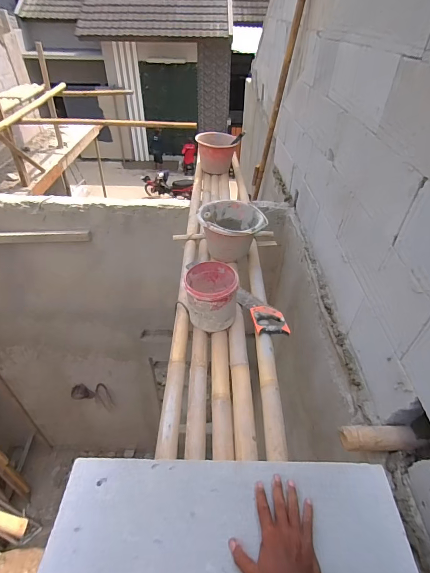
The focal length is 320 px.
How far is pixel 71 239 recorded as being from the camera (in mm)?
2025

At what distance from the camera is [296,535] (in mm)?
515

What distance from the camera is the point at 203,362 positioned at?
106.5cm

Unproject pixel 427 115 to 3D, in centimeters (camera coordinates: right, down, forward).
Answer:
(48.9, -39.4, 73.7)

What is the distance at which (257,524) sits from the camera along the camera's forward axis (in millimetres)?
545

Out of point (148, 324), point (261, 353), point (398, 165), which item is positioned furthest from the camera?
point (148, 324)

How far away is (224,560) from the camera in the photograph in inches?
20.29

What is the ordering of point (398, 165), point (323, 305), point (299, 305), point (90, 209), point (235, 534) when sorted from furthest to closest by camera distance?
1. point (90, 209)
2. point (299, 305)
3. point (323, 305)
4. point (398, 165)
5. point (235, 534)

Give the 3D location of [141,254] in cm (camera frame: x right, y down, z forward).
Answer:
(-49.7, -21.8, 217.2)

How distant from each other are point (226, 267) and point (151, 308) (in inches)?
57.60

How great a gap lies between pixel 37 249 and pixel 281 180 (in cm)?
171.4

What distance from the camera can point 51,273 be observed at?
2289 millimetres

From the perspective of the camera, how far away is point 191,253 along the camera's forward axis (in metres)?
1.529

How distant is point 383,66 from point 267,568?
1231 mm

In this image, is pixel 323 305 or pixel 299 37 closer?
pixel 323 305

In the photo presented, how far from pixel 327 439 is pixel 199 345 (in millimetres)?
595

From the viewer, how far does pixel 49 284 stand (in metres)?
2.378

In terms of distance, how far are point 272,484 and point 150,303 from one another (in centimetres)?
199.5

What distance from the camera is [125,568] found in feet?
1.658

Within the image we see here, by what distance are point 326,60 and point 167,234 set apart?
1.219m

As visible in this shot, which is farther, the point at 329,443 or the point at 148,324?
the point at 148,324

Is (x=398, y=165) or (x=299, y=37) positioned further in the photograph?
(x=299, y=37)

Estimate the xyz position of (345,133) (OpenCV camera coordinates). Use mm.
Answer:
(489, -572, 1199)
